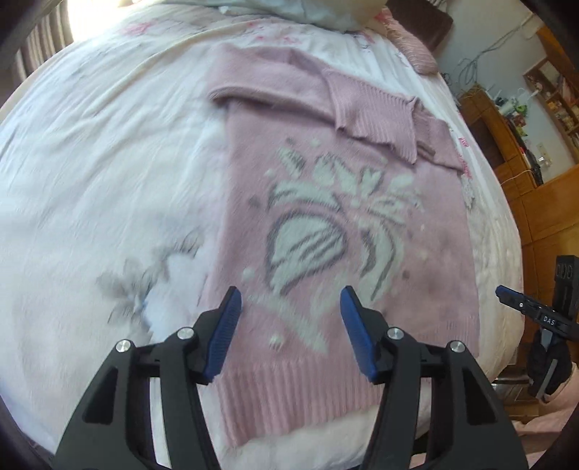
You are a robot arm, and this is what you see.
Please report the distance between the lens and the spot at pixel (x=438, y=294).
26.4 cm.

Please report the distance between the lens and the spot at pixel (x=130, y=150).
17.7 cm.

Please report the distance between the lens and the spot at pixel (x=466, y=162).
45.3 cm.

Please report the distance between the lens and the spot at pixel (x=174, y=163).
19.5 cm.

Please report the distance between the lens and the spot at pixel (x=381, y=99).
31.0 cm.

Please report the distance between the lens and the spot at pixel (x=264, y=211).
20.5 cm.

